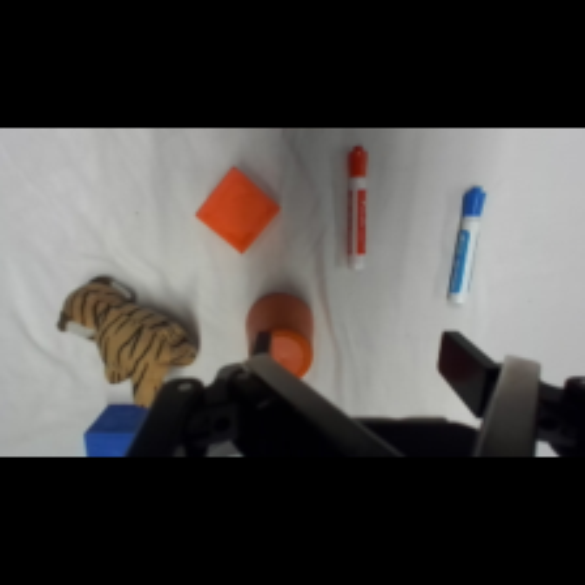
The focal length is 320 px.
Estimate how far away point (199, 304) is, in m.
0.350
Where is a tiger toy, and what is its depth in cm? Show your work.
Location: (126, 338)
Edge pixels: (82, 287), (167, 372)
Apparent size = √((167 - 82)² + (372 - 287)²) = 120 px
Real size ≈ 11.5 cm
Distance from the camera = focal length · real size / apparent size = 320 · 11.5 / 120 = 30.7 cm
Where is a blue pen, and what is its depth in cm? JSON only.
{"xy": [463, 244], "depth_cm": 34.1}
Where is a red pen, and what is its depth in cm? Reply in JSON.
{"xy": [356, 205], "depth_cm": 32.4}
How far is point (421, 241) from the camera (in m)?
0.352
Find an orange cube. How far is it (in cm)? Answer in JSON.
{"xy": [238, 210], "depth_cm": 28.3}
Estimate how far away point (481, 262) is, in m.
0.362
